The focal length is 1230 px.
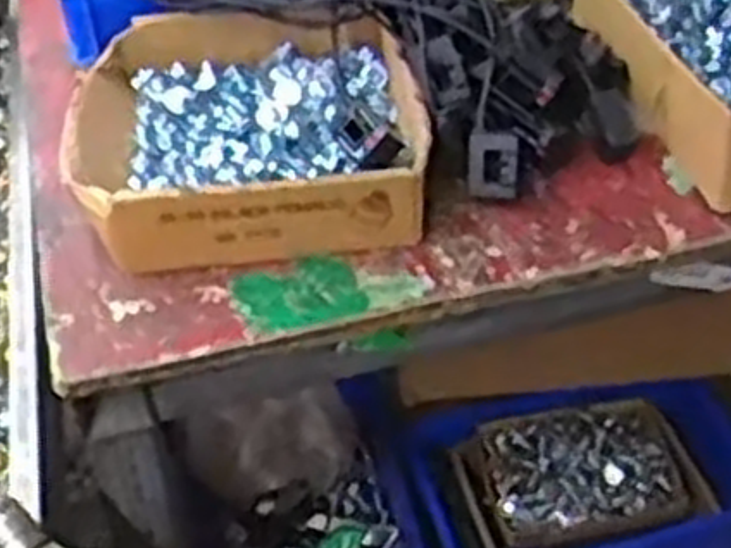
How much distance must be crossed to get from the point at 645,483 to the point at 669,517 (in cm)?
3.7

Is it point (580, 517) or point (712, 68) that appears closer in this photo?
point (712, 68)

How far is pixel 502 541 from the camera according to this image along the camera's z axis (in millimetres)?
1073

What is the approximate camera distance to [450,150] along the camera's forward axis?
751 millimetres

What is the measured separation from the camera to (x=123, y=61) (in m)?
0.848

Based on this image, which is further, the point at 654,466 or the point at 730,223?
the point at 654,466

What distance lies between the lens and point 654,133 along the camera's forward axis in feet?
2.535

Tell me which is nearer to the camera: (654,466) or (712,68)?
(712,68)

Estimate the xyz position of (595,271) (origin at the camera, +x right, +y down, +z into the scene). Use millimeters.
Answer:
(133, -1, 701)

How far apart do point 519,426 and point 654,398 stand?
13.4 cm

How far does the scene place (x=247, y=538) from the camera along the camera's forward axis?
109.9cm

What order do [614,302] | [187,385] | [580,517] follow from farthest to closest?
1. [580,517]
2. [614,302]
3. [187,385]

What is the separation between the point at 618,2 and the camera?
773 millimetres

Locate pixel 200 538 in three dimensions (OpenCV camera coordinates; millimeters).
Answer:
(-138, 224, 1062)

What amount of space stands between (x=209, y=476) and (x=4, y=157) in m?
0.358

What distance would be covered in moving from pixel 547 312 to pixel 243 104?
0.828ft

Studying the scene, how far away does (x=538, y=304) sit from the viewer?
70.9cm

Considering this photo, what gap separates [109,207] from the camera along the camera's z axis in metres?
0.696

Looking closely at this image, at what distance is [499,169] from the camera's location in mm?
732

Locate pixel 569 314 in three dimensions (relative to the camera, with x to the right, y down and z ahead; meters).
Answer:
(0.123, 0.024, 0.736)

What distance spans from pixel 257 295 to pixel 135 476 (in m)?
0.128

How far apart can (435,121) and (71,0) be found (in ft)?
0.972

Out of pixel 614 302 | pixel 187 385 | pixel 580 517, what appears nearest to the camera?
pixel 187 385
